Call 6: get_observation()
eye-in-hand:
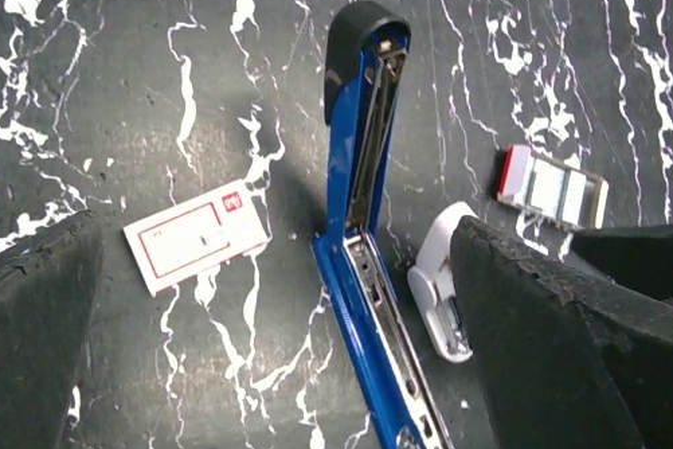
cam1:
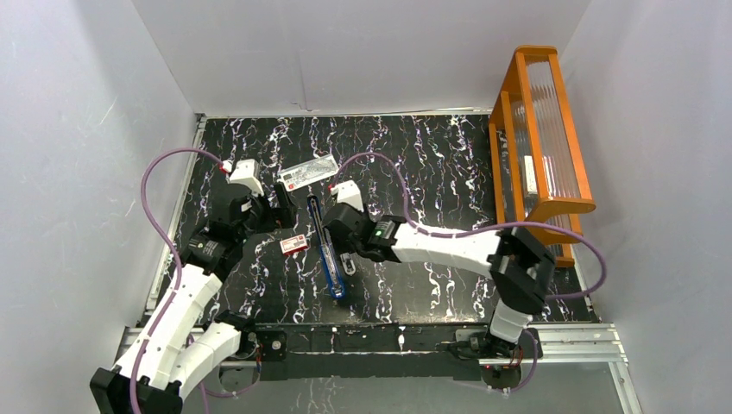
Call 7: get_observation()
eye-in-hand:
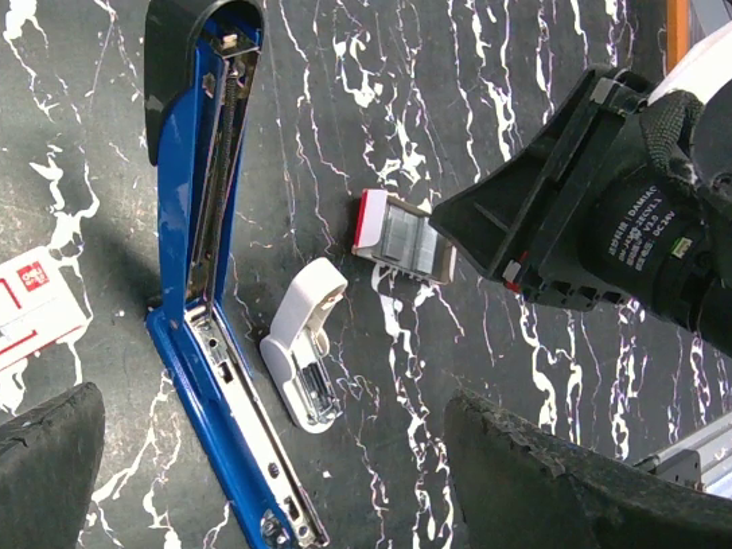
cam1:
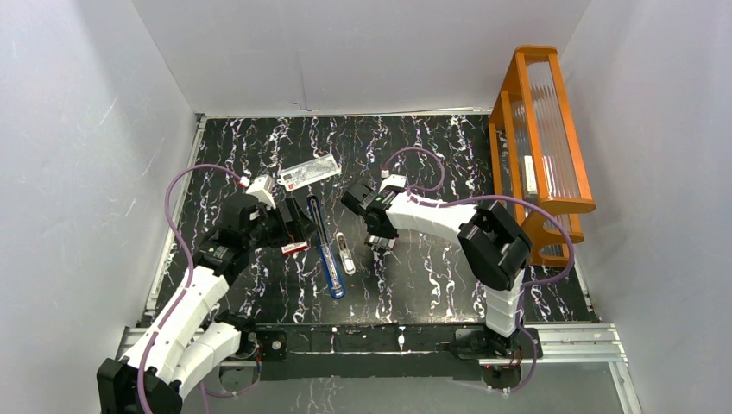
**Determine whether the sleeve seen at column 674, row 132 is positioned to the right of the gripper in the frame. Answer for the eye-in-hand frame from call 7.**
Yes

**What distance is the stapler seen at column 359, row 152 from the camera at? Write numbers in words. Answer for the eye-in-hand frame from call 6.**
Twenty-seven centimetres

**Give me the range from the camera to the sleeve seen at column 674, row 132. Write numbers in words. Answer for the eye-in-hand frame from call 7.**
Twenty-two centimetres

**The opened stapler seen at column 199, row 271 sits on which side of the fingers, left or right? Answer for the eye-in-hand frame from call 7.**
Left

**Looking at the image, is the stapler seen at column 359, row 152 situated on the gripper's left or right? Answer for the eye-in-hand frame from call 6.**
Right

